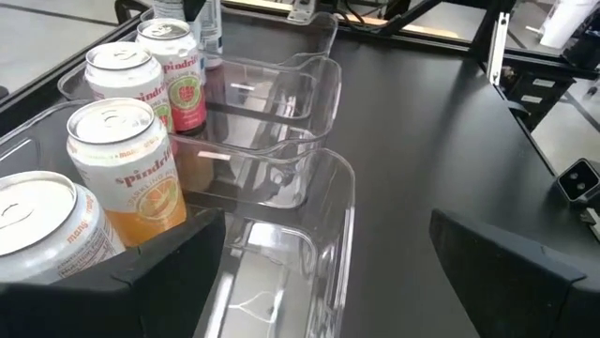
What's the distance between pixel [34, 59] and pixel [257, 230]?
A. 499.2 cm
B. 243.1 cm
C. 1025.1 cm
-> B.
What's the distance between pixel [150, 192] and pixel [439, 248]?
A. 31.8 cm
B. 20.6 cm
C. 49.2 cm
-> B.
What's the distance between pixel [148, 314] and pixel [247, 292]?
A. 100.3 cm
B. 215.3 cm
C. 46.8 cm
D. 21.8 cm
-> D.
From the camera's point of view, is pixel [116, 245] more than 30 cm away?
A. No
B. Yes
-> A.
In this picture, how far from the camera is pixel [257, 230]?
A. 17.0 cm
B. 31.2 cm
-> B.
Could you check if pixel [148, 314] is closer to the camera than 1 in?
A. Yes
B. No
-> B.
